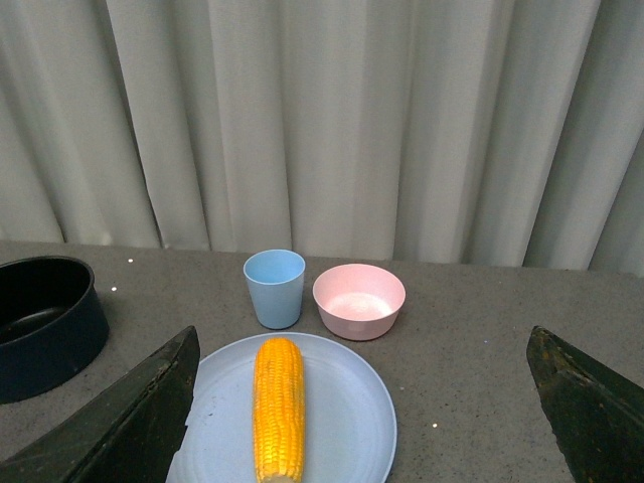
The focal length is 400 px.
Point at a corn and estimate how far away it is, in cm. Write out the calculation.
Location: (279, 408)
Opposite edges: (253, 410), (305, 410)
Size in pixels = 305 - 253 = 52 px
True size: about 4.9 cm
Distance from the camera = focal length * true size / size in pixels = 400 * 4.9 / 52 = 37.7 cm
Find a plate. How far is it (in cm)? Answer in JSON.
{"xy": [347, 423], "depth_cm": 39.9}
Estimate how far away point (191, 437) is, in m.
0.385
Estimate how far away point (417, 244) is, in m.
0.677
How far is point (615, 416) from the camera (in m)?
0.073
